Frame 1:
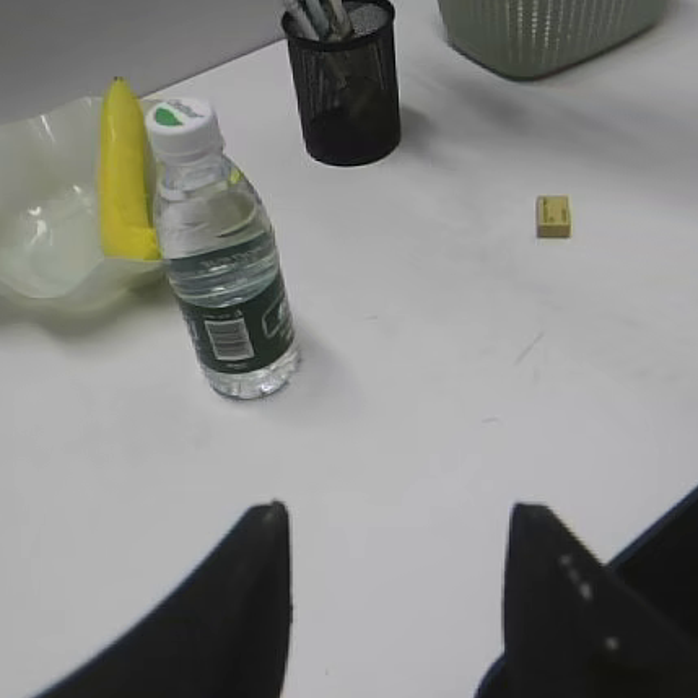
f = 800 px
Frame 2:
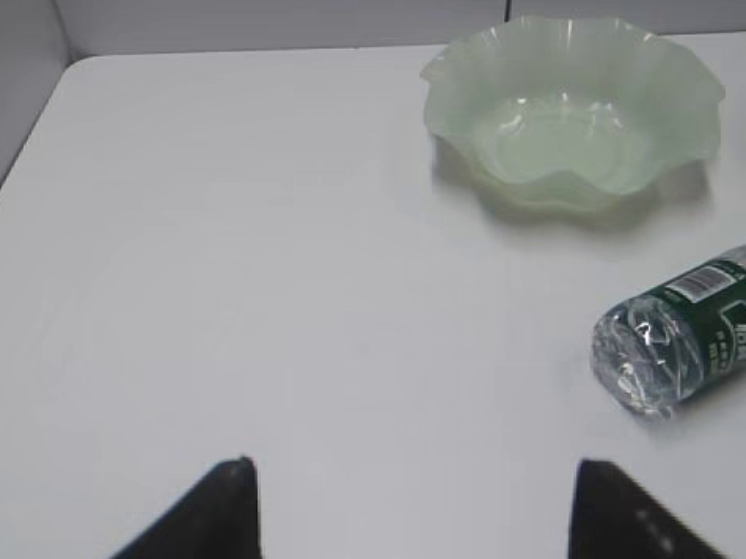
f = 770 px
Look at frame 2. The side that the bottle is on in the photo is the right.
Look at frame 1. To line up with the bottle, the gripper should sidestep left.
